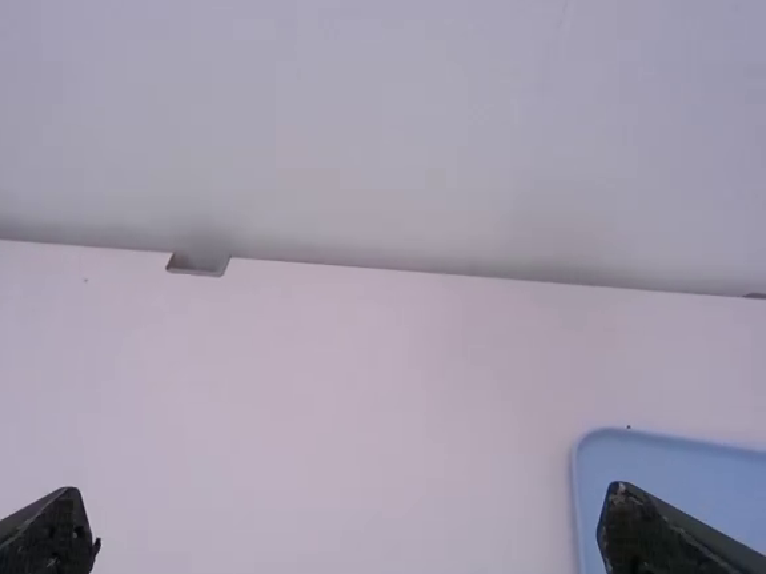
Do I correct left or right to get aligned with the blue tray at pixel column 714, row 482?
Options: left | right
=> right
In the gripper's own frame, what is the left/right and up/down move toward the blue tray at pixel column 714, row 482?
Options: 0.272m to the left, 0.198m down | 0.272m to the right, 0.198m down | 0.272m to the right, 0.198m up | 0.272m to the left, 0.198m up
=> 0.272m to the right, 0.198m down
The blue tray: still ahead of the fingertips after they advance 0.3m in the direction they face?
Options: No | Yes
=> No
